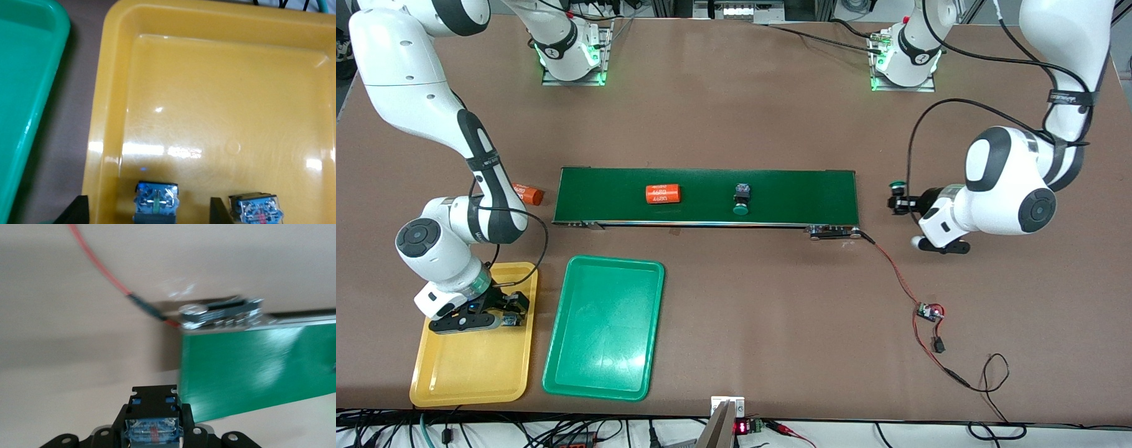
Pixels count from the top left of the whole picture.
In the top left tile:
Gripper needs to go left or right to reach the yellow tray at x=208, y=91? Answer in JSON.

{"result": "right"}

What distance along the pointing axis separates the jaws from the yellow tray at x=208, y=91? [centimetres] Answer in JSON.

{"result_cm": 6.6}

